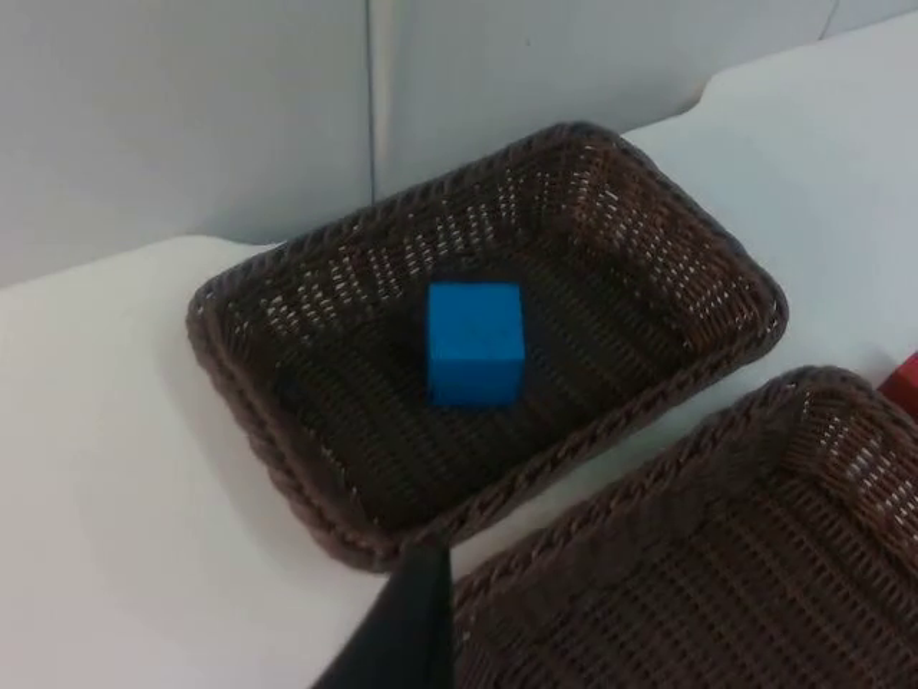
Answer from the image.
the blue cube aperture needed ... 5.0 cm.
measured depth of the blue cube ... 45.2 cm.
